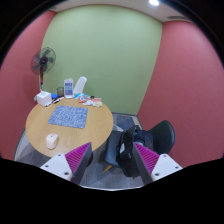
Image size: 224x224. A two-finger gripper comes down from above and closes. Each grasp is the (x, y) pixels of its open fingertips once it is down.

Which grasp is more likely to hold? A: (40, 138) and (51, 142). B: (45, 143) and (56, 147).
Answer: B

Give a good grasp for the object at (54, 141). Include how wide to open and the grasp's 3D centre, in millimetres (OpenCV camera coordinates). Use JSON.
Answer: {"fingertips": [[45, 141], [57, 144]], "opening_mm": 90, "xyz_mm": [-356, 184, 393]}

